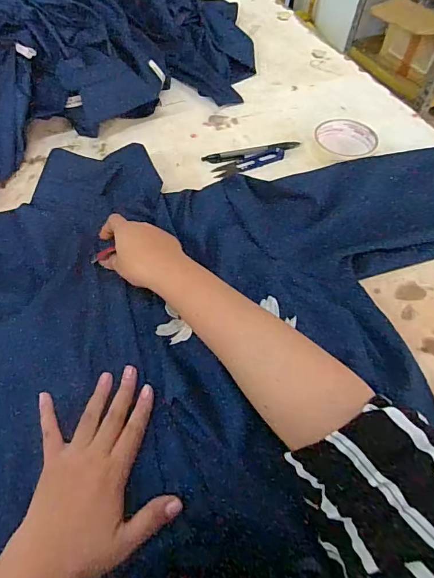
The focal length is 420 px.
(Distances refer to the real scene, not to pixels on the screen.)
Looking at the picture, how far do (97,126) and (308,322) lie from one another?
1.370 ft

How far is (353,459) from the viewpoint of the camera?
0.994ft

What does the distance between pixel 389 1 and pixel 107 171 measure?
1619 millimetres

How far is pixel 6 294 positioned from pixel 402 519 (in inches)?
15.40

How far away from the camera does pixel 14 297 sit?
17.54 inches

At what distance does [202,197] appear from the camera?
1.696 ft

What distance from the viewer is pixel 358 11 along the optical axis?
1.668 meters

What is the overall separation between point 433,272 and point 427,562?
0.304 m

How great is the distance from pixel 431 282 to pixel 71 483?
0.402 metres

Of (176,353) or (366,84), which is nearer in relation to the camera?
(176,353)

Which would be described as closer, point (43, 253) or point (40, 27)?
point (43, 253)

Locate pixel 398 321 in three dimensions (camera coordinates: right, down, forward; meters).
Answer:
(0.177, 0.024, 0.474)

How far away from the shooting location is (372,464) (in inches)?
11.74

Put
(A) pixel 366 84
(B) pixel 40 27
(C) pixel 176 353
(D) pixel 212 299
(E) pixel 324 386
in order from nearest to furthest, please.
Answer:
1. (E) pixel 324 386
2. (D) pixel 212 299
3. (C) pixel 176 353
4. (B) pixel 40 27
5. (A) pixel 366 84

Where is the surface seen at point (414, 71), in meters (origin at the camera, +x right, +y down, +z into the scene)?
(0.744, -0.843, 1.592)

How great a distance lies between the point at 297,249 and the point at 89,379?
0.855 feet

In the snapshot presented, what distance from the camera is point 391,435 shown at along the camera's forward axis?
305 millimetres

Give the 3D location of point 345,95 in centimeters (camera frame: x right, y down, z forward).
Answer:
(20.5, -31.9, 66.8)

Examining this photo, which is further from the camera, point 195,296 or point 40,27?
point 40,27

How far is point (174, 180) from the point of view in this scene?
54.9cm

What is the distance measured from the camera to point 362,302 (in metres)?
0.456

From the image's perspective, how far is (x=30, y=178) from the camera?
554 millimetres

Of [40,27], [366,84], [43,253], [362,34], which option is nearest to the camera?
[43,253]
